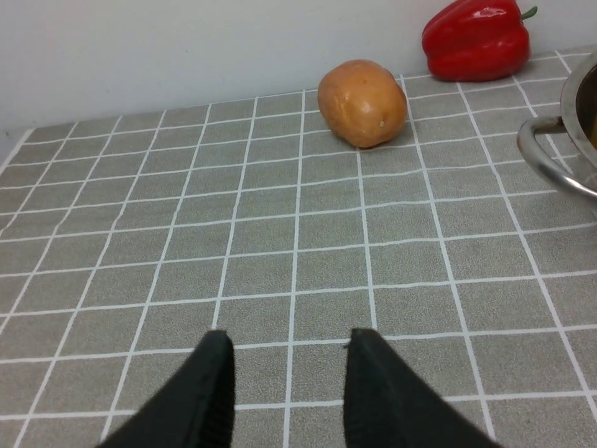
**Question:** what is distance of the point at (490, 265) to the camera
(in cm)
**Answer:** 32.6 centimeters

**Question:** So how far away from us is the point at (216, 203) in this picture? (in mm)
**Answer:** 413 millimeters

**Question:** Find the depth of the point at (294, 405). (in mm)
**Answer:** 271 millimeters

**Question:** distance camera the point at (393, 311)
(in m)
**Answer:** 0.309 meters

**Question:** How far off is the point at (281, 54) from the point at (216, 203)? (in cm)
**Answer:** 18.6 centimeters

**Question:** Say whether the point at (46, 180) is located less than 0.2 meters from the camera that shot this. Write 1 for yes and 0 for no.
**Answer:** 0

